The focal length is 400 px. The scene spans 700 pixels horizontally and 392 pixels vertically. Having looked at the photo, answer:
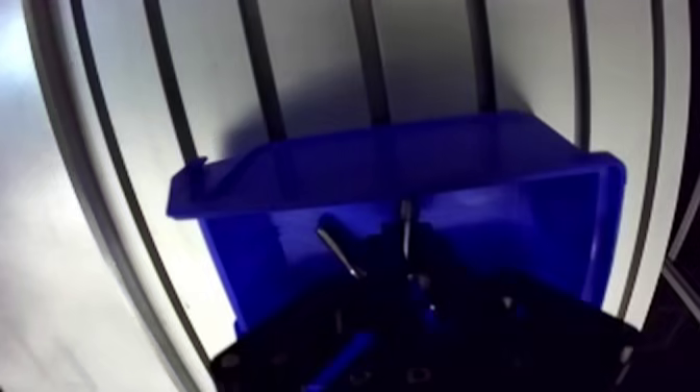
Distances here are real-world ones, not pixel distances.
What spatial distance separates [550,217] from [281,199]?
120mm

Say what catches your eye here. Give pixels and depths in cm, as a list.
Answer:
- bin [520,198]: 18.4 cm
- slim grey bolt [339,250]: 20.2 cm

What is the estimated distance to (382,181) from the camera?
11.9cm

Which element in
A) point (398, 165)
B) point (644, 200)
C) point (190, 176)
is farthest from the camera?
point (644, 200)

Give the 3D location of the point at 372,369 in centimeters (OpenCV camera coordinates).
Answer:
(0.9, 4.2, 9.2)

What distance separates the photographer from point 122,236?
0.230 meters

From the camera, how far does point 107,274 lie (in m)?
0.230

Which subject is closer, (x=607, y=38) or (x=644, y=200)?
(x=607, y=38)

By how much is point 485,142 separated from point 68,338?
1.136ft

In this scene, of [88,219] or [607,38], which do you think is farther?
[88,219]

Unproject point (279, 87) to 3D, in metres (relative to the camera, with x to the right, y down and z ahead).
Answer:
(-0.026, -0.052, 0.179)

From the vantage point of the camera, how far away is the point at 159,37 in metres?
0.177

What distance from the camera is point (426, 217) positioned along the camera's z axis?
0.194 metres

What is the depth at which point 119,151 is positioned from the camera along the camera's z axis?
207mm

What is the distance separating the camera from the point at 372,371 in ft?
0.300

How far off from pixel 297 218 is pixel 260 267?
3.2 cm

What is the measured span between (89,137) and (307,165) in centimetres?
14.8

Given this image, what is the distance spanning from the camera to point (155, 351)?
25.8 cm
